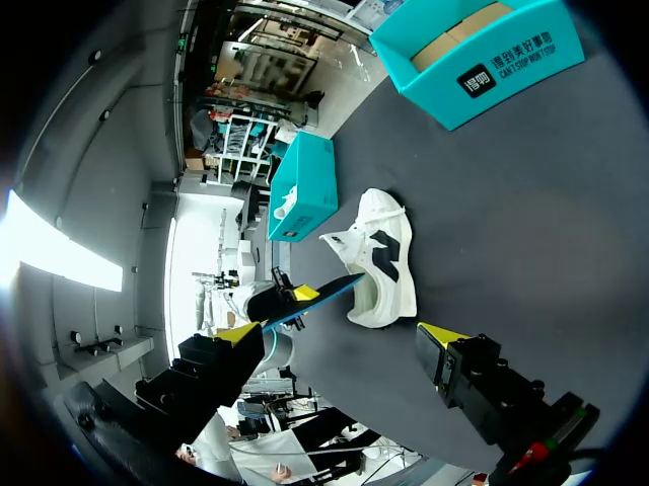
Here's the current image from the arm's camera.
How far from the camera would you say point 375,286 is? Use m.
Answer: Seen from the camera, point 375,286 lies at a depth of 0.395 meters.
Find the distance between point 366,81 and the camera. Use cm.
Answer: Seen from the camera, point 366,81 lies at a depth of 195.1 centimeters.
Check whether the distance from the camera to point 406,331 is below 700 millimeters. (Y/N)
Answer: Y.
